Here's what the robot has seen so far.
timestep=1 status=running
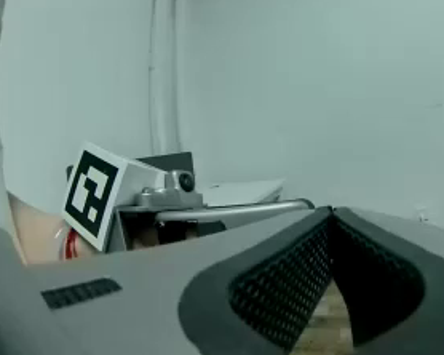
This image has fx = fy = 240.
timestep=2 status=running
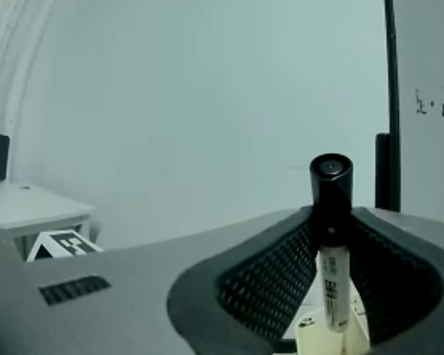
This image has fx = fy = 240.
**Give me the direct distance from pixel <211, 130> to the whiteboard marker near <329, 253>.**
roughly 1.31 m

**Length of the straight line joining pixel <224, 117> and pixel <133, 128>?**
Close to 0.55 m.

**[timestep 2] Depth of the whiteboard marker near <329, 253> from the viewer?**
Approximately 0.11 m.

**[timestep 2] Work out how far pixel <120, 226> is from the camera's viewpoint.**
I'd estimate 1.60 m.

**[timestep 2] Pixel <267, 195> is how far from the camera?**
Depth: 1.36 m.

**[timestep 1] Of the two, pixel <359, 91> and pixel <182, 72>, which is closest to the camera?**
Pixel <359, 91>.

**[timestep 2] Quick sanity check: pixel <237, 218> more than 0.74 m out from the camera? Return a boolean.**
true

